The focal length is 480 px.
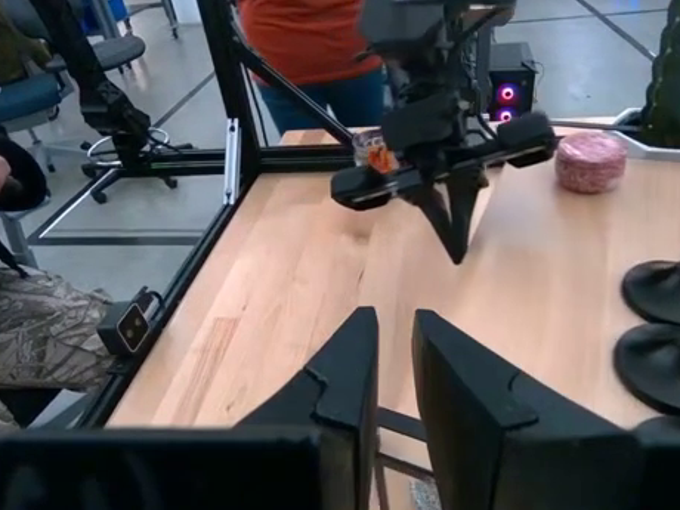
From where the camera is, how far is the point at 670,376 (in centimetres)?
43.5

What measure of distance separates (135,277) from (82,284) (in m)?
0.236

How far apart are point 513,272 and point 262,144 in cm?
53.9

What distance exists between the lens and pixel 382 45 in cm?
35.0

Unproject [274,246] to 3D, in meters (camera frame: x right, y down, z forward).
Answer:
(-0.095, -0.013, 0.699)

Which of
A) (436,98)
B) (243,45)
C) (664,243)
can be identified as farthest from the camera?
(243,45)

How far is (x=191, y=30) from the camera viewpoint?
515.5 centimetres

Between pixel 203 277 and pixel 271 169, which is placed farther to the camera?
pixel 271 169

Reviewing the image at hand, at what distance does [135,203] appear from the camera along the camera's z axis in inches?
102.73

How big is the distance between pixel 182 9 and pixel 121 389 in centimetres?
534.8

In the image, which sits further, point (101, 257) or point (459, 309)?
point (101, 257)

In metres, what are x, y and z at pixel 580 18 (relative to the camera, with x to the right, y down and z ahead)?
(2.174, -2.140, 4.228)

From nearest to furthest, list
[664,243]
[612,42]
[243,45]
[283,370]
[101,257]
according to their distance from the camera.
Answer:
1. [283,370]
2. [664,243]
3. [243,45]
4. [101,257]
5. [612,42]

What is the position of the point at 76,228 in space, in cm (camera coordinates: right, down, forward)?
(-135.3, -13.6, 248.9)

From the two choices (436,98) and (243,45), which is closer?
(436,98)

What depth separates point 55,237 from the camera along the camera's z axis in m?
2.433

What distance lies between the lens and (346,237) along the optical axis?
2.273ft

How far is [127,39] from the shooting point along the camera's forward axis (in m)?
2.513

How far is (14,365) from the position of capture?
0.608m

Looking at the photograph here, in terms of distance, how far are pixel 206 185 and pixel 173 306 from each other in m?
2.159

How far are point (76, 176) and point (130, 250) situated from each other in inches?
40.91

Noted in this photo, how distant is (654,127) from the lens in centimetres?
53.8

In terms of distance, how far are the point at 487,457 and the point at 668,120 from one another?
0.604 meters
